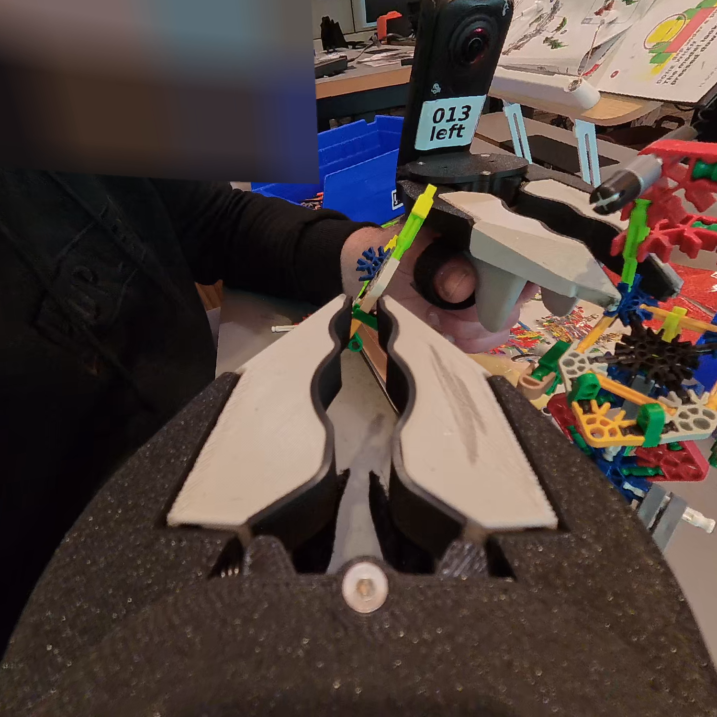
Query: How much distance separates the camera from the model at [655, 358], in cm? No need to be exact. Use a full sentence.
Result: The depth of the model at [655, 358] is 12 cm.
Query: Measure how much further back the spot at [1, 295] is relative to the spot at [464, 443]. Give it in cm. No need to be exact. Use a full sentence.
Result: The camera's distance to the spot at [1, 295] is greater than its distance to the spot at [464, 443] by 15 cm.
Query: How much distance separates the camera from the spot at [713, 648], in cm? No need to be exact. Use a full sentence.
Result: The distance from the camera to the spot at [713, 648] is 19 cm.
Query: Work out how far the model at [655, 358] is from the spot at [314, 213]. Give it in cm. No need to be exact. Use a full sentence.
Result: As the crow flies, the model at [655, 358] to the spot at [314, 213] is 35 cm.
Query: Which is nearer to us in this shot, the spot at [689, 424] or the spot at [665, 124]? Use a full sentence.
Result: Of the spot at [689, 424] and the spot at [665, 124], the camera is closer to the spot at [689, 424].
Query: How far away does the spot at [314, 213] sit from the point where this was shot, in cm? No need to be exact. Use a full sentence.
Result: The distance between the lens and the spot at [314, 213] is 40 cm.
